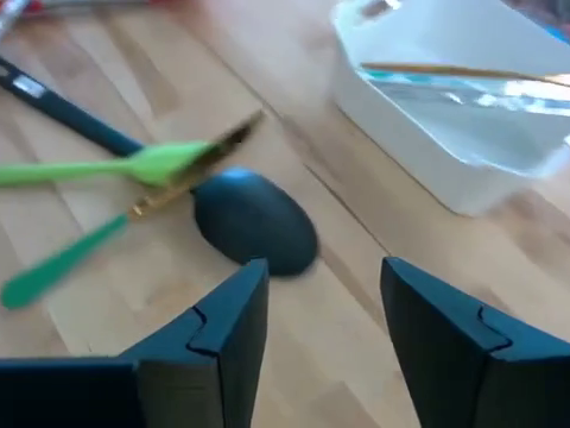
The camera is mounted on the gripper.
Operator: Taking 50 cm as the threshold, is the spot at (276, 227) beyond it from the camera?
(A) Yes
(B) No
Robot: B
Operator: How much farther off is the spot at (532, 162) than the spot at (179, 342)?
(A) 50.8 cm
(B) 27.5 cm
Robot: B
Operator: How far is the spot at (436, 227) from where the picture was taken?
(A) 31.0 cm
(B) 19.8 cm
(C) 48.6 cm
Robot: A
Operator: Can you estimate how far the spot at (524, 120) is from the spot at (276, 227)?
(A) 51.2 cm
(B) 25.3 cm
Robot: B
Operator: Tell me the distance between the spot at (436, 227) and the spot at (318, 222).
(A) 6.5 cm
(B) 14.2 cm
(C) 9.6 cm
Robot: C
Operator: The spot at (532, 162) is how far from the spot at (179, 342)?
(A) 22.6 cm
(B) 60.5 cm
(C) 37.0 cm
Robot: C
